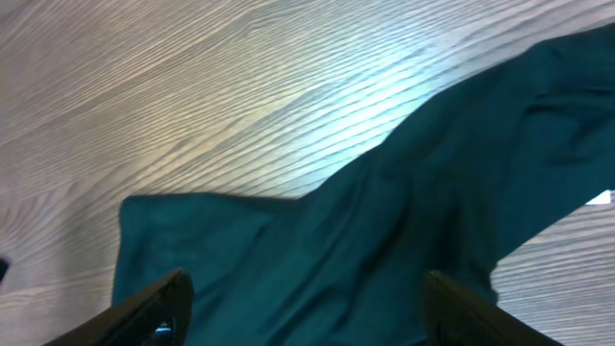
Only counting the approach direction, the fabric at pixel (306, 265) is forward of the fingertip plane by 17.2 centimeters.
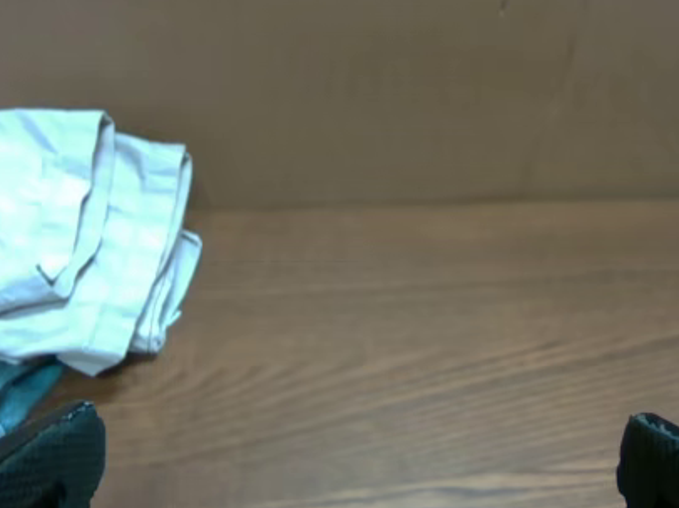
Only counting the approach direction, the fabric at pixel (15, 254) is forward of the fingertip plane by 28.1 centimeters.
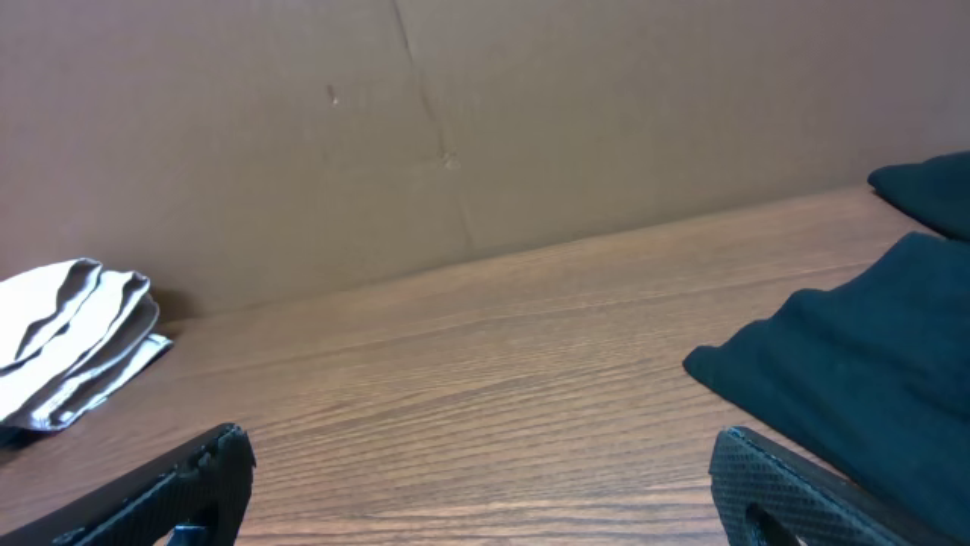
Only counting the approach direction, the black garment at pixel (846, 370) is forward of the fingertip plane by 19.6 centimeters.
